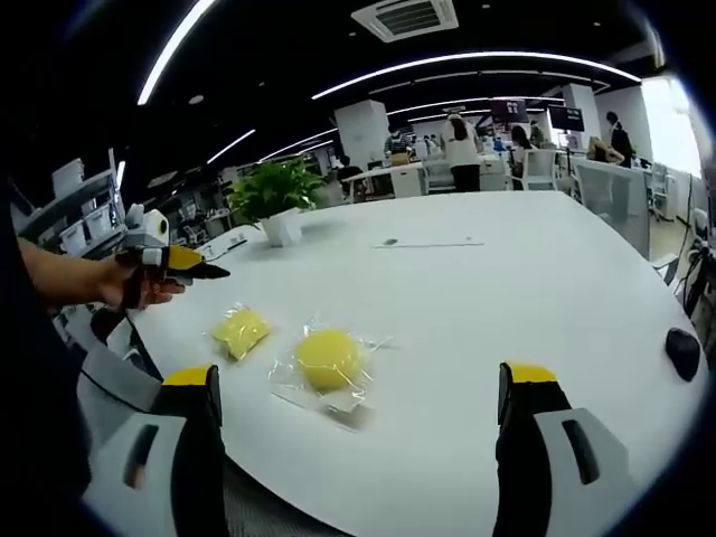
Relative to the camera, the surface at x=297, y=232 sits at a depth of 89.0 centimetres.
Along the optical axis, the surface at x=415, y=244 is offset behind the surface at x=368, y=314 by 21.3 centimetres.
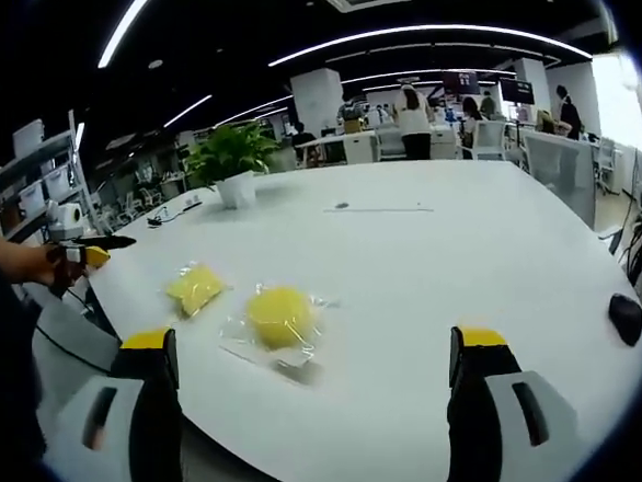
Relative to the camera, the surface at x=351, y=380 sits at a depth of 21.0 centimetres.
Along the optical axis, the surface at x=448, y=139 is offset behind the surface at x=155, y=354 by 230.7 centimetres.
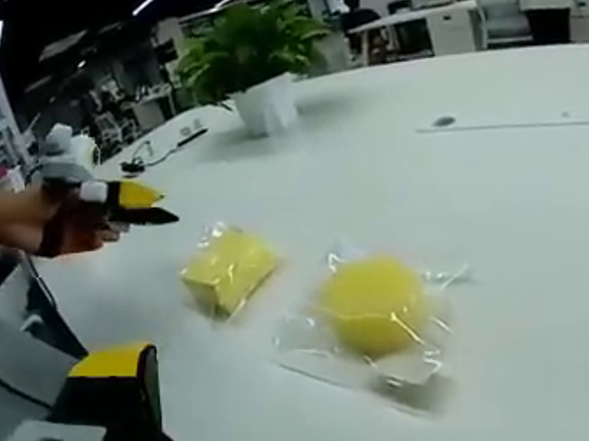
Relative to the camera, the surface at x=512, y=269 sits at a depth of 27.6 centimetres.
Along the optical axis, the surface at x=127, y=71 is offset behind the surface at x=113, y=234 by 514.3 centimetres.
